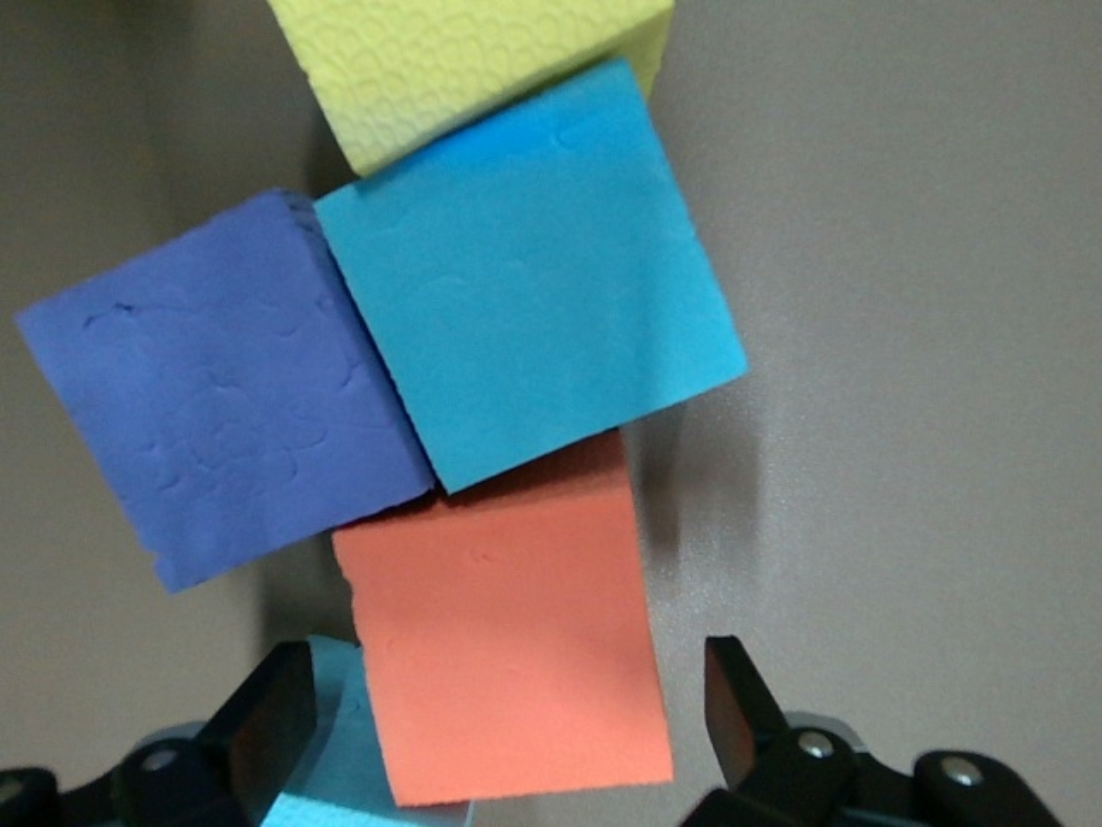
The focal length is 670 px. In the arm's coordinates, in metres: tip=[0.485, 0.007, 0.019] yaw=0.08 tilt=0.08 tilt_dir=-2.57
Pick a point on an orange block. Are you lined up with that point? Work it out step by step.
Orange block: at (500, 598)
Where the gripper would land: (510, 659)
Offset right in the image ≈ 0.002 m
Offset up in the image ≈ 0.031 m
Image right, in the arm's axes = (cos(yaw), sin(yaw)) = (cos(0.08), sin(0.08)) = (0.997, 0.080)
Image up, in the arm's axes = (-sin(yaw), cos(yaw)) = (-0.080, 0.997)
Move = offset right * image right + offset up * image up = 0.002 * (0.997, 0.080) + 0.031 * (-0.080, 0.997) = (0.000, 0.031) m
Goal = tip + move = (0.485, 0.007) + (0.000, 0.031) = (0.485, 0.038) m
Distance to move = sqrt(0.000^2 + 0.031^2) = 0.031 m
Lined up (within 0.02 m)? 0.031 >= 0.02, so no
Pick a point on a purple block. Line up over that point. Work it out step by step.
Purple block: at (216, 371)
Where the gripper would land: (510, 659)
Offset right in the image ≈ -0.049 m
Offset up in the image ≈ 0.075 m
Image right, in the arm's axes = (cos(yaw), sin(yaw)) = (cos(0.08), sin(0.08)) = (0.997, 0.080)
Image up, in the arm's axes = (-sin(yaw), cos(yaw)) = (-0.080, 0.997)
Move = offset right * image right + offset up * image up = -0.049 * (0.997, 0.080) + 0.075 * (-0.080, 0.997) = (-0.055, 0.071) m
Goal = tip + move = (0.485, 0.007) + (-0.055, 0.071) = (0.430, 0.078) m
Distance to move = sqrt((-0.055)^2 + 0.071^2) = 0.090 m
Lined up to begin with (within 0.02 m)? 0.090 >= 0.02, so no
